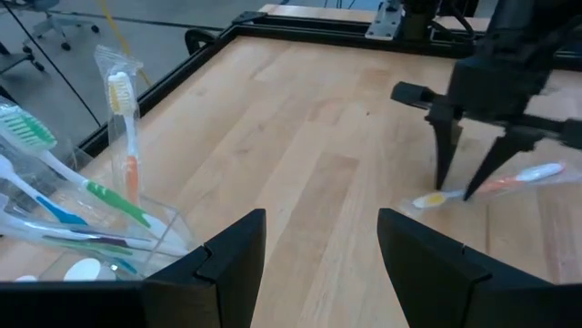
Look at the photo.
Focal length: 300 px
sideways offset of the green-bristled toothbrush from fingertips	Left: 161 millimeters.
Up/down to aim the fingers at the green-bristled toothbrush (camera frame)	Up.
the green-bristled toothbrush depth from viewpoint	167 millimeters.
